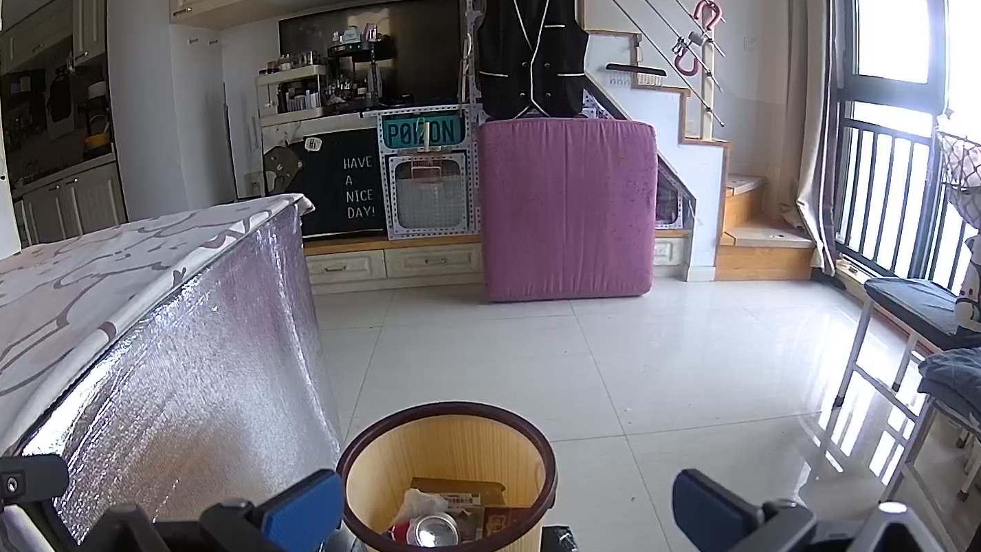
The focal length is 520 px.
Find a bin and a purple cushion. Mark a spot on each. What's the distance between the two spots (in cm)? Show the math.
Bin: pixel (472, 442), depth ≈ 67.5 cm
Purple cushion: pixel (568, 187), depth ≈ 201.3 cm
Difference in the image plane ≈ 82.2 cm
Depth difference = 201.3 − 67.5 = 133.8 cm
Straight-line distance = √(difference in the image plane² + depth difference²) = √(82.2² + 133.8²) = 157.0 cm
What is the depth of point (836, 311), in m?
2.110
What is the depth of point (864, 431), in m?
1.330
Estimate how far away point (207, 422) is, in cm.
45.0
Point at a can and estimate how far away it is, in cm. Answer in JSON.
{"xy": [438, 529], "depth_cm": 54.1}
